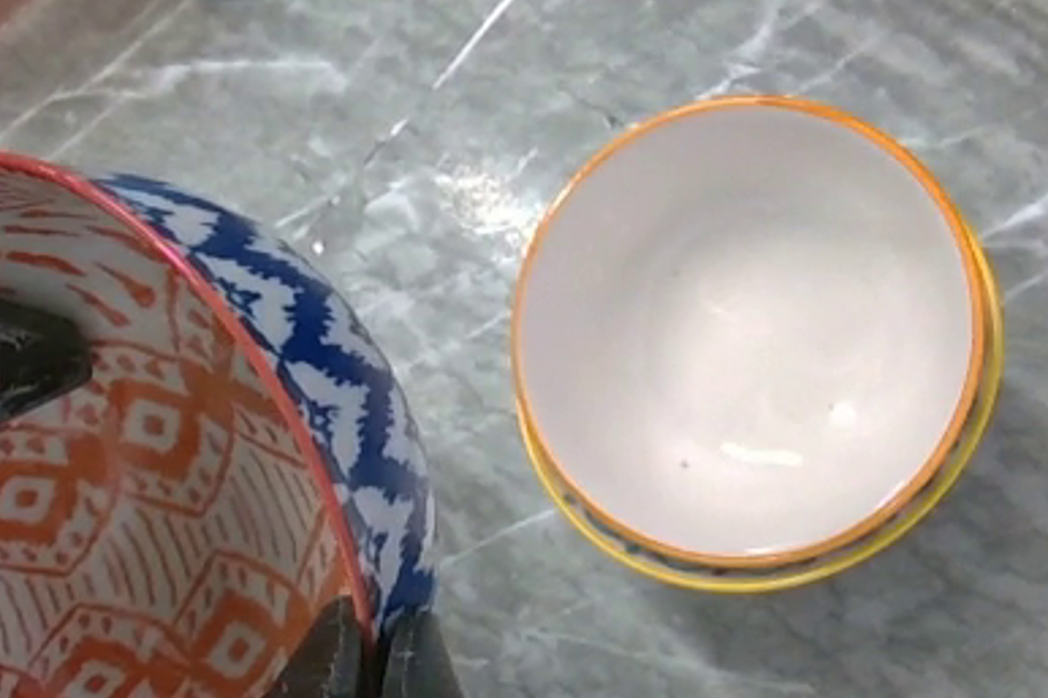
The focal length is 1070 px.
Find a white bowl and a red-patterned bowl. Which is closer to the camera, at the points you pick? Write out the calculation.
White bowl: pixel (750, 332), depth ≈ 28.3 cm
Red-patterned bowl: pixel (128, 555), depth ≈ 21.6 cm
Depths: 21.6 < 28.3
Answer: red-patterned bowl
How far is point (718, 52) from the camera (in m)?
0.37
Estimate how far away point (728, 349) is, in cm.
28.6
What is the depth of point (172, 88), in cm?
47.1
